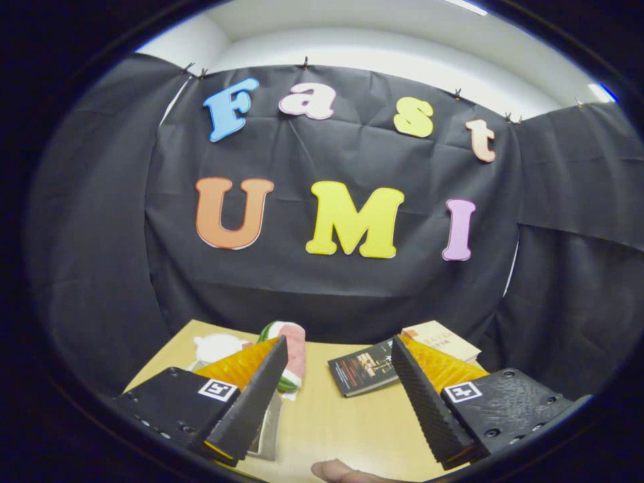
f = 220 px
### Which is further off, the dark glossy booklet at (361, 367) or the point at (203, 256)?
The point at (203, 256) sits farther back.

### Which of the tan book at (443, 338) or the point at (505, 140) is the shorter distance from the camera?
I'd say the tan book at (443, 338).

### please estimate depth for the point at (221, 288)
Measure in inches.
It's about 32.4 inches away.

